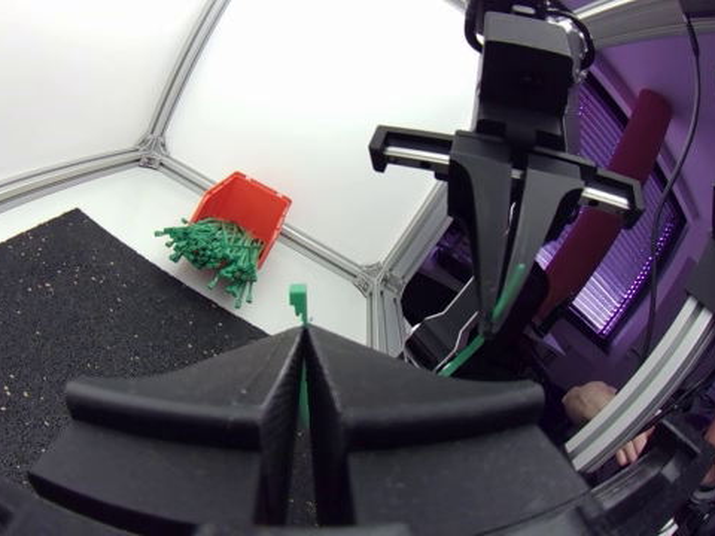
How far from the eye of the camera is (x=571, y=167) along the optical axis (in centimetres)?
13.9

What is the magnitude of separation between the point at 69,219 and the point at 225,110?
47.7 centimetres

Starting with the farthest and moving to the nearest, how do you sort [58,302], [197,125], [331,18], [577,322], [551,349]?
[577,322]
[551,349]
[197,125]
[331,18]
[58,302]

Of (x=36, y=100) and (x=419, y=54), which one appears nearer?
(x=36, y=100)

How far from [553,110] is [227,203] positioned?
670 millimetres

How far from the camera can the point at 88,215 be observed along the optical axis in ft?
1.479

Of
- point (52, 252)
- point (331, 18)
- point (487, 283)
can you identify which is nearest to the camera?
point (487, 283)

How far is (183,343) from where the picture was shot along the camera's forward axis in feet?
1.267

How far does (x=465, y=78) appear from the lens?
689 mm

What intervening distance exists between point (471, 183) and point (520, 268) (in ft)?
0.146

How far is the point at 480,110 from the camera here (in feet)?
0.499

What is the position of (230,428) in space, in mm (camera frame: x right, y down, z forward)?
(-15, 20, 36)

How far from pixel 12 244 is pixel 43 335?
0.558 ft

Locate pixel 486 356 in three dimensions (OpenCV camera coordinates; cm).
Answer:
(59.8, 40.6, 143.7)

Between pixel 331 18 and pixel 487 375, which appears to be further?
pixel 487 375

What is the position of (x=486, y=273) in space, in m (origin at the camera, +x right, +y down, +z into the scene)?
(0.055, 0.003, 0.136)

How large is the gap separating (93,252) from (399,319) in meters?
0.628

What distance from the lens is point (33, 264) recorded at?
0.291m

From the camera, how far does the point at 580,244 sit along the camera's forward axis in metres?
1.963

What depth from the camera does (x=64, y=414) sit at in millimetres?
208

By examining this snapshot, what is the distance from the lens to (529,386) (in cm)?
4.4

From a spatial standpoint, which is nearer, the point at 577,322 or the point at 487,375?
the point at 487,375

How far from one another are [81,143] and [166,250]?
317mm
